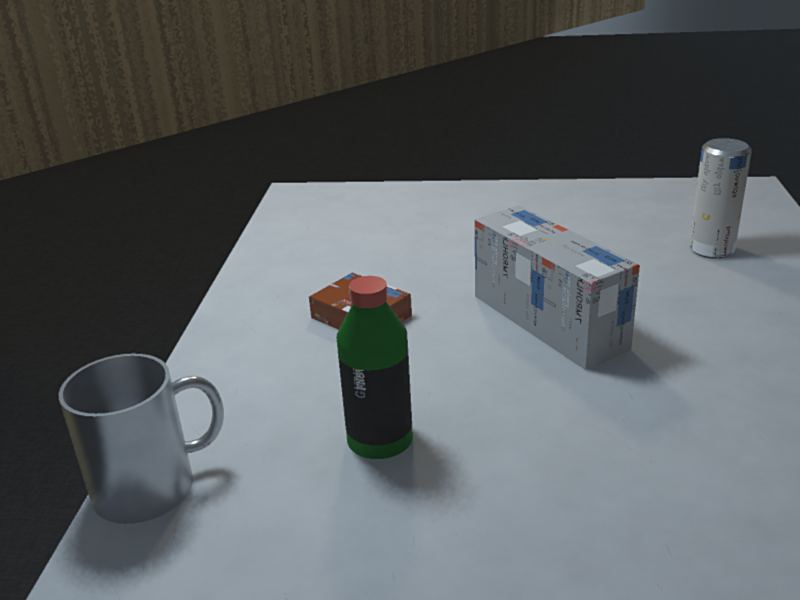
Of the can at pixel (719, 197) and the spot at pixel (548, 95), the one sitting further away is the spot at pixel (548, 95).
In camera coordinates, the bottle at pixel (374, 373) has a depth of 67.8 cm.
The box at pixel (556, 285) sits 81.9 cm from the camera.
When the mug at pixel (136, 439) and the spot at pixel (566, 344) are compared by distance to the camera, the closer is the mug at pixel (136, 439).
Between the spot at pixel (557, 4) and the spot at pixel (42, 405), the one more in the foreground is the spot at pixel (42, 405).
